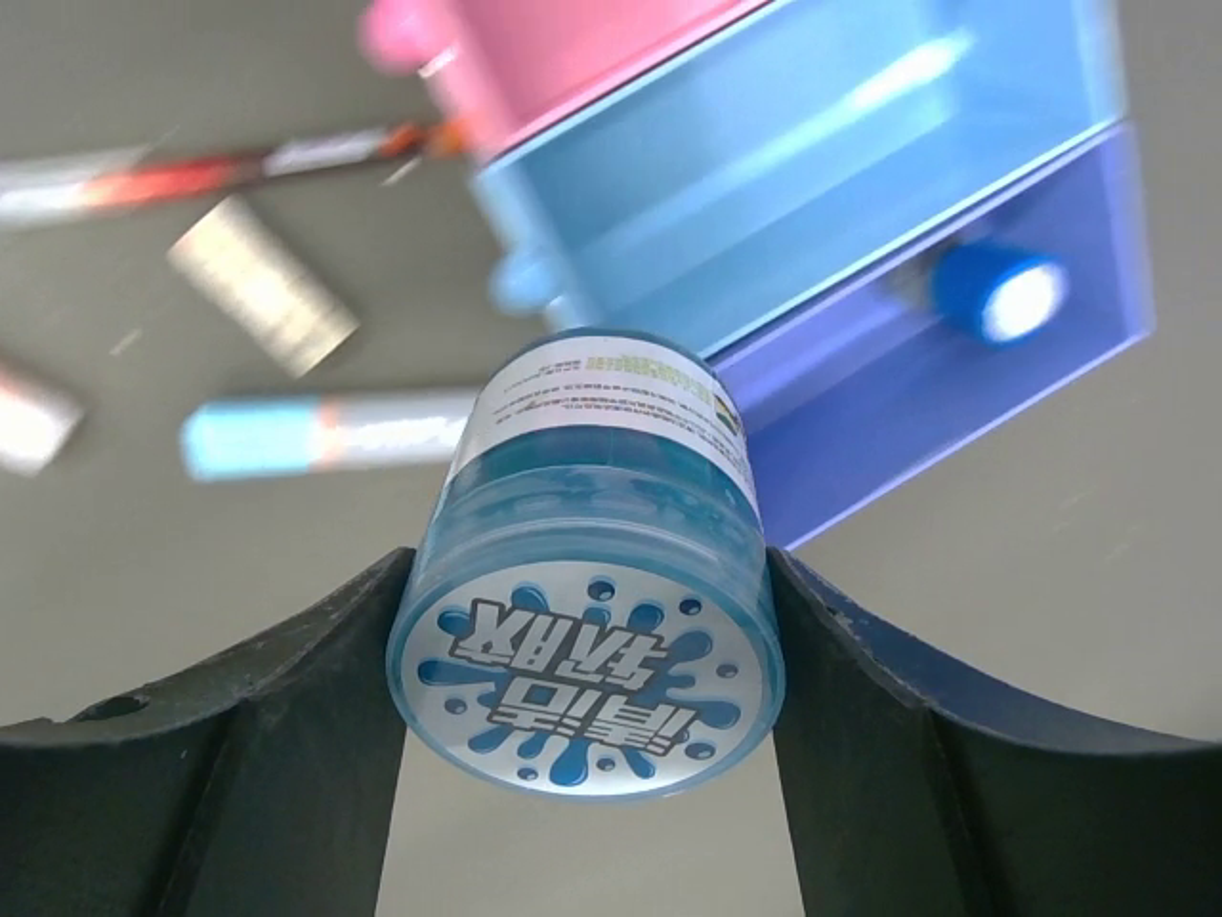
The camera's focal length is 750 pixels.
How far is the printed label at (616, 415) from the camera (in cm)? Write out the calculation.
Actual size ~ 5.4 cm
Endpoints: (478, 400), (743, 430)
Apparent size = sqrt((743 - 478)**2 + (430 - 400)**2) = 267 px
Distance = focal length * actual size / apparent size = 750 * 5.4 / 267 = 15.2 cm
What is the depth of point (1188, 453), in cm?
37.2
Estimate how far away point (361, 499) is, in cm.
28.4
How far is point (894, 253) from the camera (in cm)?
21.6
